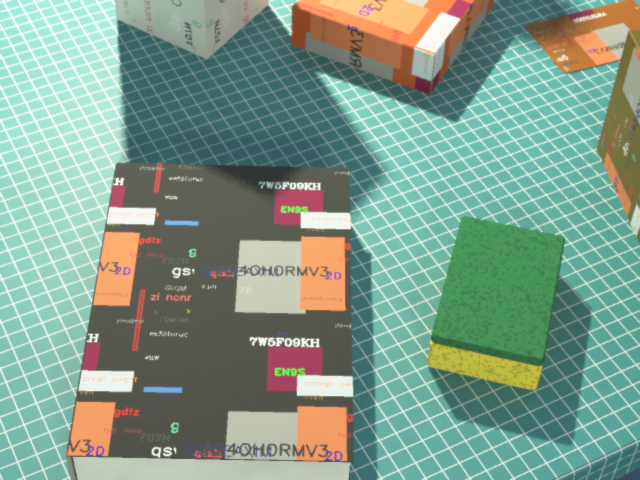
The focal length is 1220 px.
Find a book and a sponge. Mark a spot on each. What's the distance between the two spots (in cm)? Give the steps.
Book: pixel (219, 328), depth: about 60.2 cm
Sponge: pixel (497, 303), depth: about 62.6 cm
Difference across the image: about 14.1 cm
Depth difference = 62.6 - 60.2 = 2.4 cm
Distance = sqrt(difference across the image^2 + depth difference^2) = sqrt(14.1^2 + 2.4^2) = 14.3 cm
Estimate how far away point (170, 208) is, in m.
0.656
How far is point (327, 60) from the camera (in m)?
0.796
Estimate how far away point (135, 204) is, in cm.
65.7
